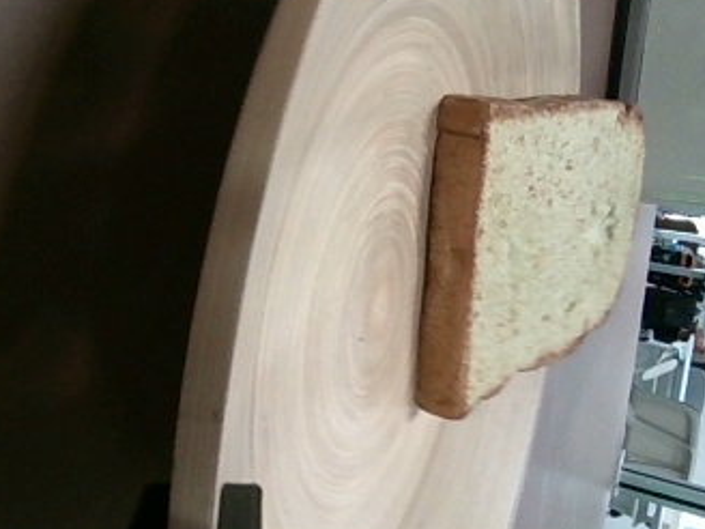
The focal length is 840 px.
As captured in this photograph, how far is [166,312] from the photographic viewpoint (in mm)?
181

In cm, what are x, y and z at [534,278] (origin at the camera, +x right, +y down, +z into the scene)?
(6.7, 0.5, 32.2)

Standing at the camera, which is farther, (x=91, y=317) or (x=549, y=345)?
(x=549, y=345)

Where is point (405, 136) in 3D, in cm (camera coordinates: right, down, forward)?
(1.5, -3.9, 25.6)

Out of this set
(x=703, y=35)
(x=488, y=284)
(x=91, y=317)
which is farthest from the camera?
(x=703, y=35)

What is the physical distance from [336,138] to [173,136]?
0.05 meters

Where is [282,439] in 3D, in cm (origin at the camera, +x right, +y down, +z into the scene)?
(-1.8, 4.4, 21.3)

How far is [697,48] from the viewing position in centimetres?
70.9

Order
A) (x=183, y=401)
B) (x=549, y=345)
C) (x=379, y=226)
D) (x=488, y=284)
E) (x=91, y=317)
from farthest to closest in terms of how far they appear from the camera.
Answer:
(x=549, y=345) → (x=488, y=284) → (x=379, y=226) → (x=91, y=317) → (x=183, y=401)

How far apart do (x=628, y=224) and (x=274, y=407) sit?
23.2cm

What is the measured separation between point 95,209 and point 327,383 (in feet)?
0.34

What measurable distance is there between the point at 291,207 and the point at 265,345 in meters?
0.03

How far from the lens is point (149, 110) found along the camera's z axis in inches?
6.47

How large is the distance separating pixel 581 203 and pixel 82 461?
235 mm

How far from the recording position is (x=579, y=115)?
1.041ft

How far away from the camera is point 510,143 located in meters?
0.28

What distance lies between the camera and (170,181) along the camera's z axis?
6.86 inches

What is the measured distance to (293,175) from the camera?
0.633 feet

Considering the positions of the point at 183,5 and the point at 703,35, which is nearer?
the point at 183,5

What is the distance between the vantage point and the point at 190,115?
17.7 centimetres

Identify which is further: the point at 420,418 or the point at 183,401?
the point at 420,418

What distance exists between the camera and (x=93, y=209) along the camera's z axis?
0.15m
